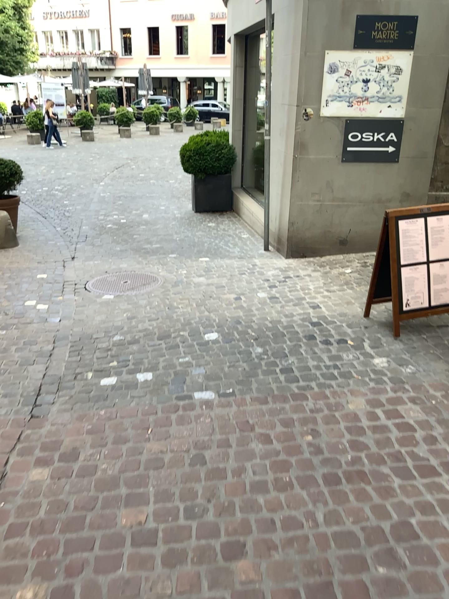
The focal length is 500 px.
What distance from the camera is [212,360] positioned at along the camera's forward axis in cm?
316

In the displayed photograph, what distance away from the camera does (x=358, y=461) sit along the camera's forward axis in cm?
219

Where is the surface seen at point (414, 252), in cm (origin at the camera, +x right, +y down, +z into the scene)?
(130, -27, 340)

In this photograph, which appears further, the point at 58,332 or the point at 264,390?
the point at 58,332

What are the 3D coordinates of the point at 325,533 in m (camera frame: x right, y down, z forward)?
(0.37, 0.88, 1.82)

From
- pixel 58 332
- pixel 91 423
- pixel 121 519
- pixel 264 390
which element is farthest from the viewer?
pixel 58 332

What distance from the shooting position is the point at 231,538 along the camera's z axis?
1812mm

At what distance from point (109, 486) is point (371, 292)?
2.33m

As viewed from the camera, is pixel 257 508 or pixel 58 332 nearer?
pixel 257 508

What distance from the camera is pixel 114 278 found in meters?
4.76

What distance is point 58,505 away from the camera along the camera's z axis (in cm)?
201

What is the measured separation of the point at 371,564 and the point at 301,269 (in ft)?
11.1

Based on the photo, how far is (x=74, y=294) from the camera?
4.36 metres

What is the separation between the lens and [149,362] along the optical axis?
316 cm

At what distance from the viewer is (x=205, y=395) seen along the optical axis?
109 inches

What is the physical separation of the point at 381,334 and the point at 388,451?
4.33 feet

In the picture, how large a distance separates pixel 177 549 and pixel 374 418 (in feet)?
3.89

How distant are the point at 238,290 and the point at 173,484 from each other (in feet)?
7.96

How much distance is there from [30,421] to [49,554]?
36.1 inches

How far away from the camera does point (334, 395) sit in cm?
269

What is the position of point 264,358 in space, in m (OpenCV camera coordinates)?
(0.26, 0.41, 3.17)

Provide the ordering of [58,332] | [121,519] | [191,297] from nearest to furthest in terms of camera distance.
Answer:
[121,519] → [58,332] → [191,297]

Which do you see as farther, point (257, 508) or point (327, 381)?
point (327, 381)
